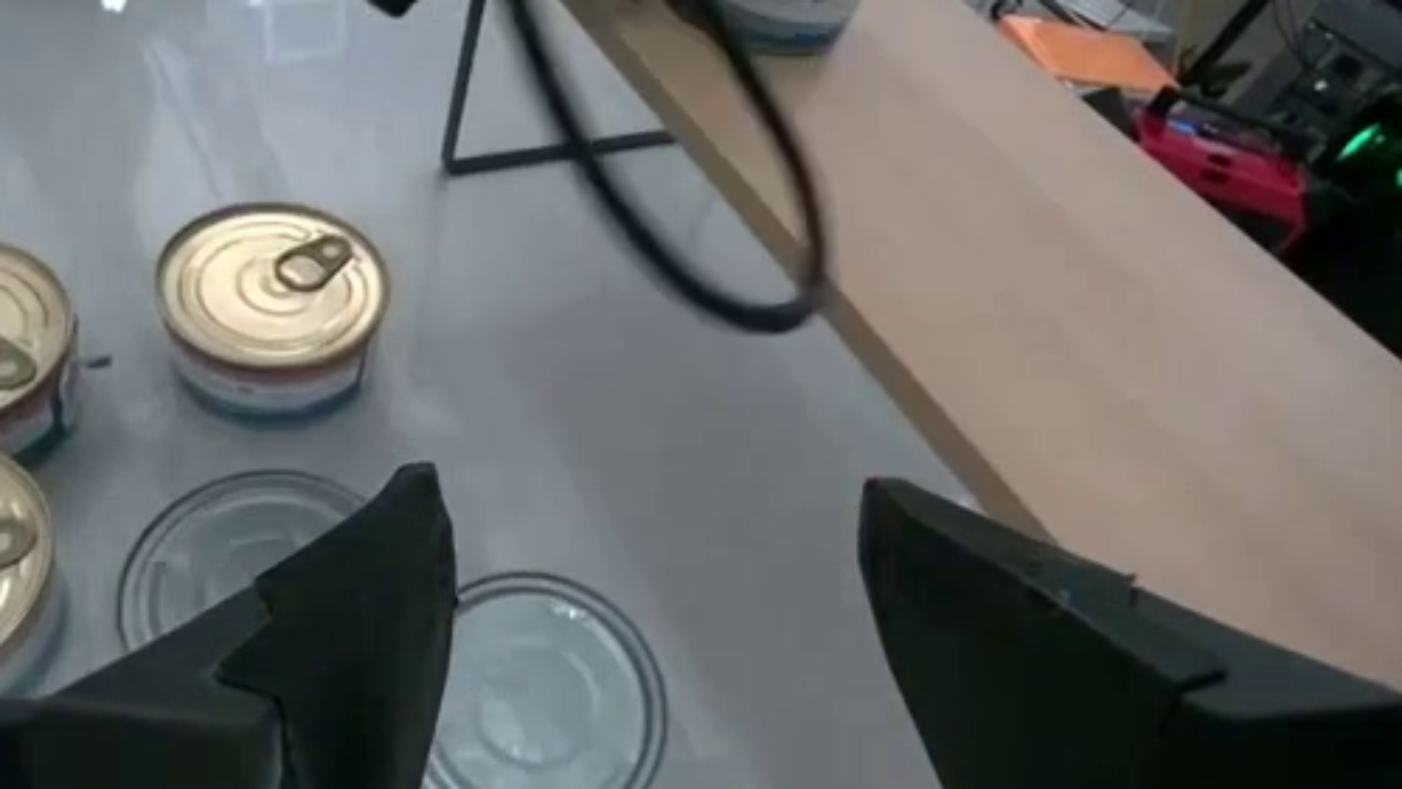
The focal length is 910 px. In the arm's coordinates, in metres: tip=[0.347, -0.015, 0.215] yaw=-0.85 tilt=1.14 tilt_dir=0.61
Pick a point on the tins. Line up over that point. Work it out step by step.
Tins: at (271, 304)
Where the gripper would land: below the picture
Offset right in the picture ≈ -0.094 m
Offset up in the picture ≈ 0.189 m
Picture right, in the arm's axes = (cos(yaw), sin(yaw)) = (cos(-0.85), sin(-0.85)) = (0.660, -0.751)
Picture up, in the arm's axes = (-sin(yaw), cos(yaw)) = (0.751, 0.660)
Move = offset right · picture right + offset up · picture up = -0.094 · (0.660, -0.751) + 0.189 · (0.751, 0.660) = (0.080, 0.195) m
Goal = tip + move = (0.347, -0.015) + (0.080, 0.195) = (0.427, 0.180) m
Distance to move = √(0.080² + 0.195²) = 0.211 m
Lined up before the move (within 0.02 m)? 0.211 ≥ 0.02, so no
